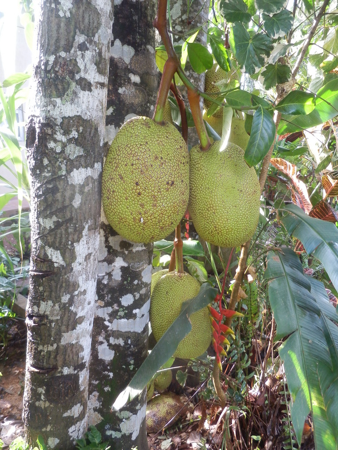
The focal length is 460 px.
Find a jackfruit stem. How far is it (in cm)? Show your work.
Position in the image: (164, 89)
Endpoints: (156, 121), (172, 58)
Apparent size = √((172 − 156)² + (121 − 58)²) = 65 px
True size ≈ 18.4 cm
Depth = focal length × true size / apparent size = 460 × 18.4 / 65 = 130.2 cm
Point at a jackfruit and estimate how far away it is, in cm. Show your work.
Position in the image: (146, 180)
Endpoints: (140, 241), (150, 118)
Apparent size = √((150 − 140)² + (241 − 118)²) = 123 px
True size ≈ 32.8 cm
Depth = focal length × true size / apparent size = 460 × 32.8 / 123 = 122.7 cm
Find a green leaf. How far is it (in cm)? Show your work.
Position in the image: (165, 345)
Endpoints: (117, 408), (210, 287)
Apparent size = √((210 − 117)² + (408 − 287)²) = 153 px
True size ≈ 47.2 cm
Depth = focal length × true size / apparent size = 460 × 47.2 / 153 = 141.9 cm
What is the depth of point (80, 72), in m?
1.09
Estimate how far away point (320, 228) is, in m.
1.45
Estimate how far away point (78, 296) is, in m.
1.15
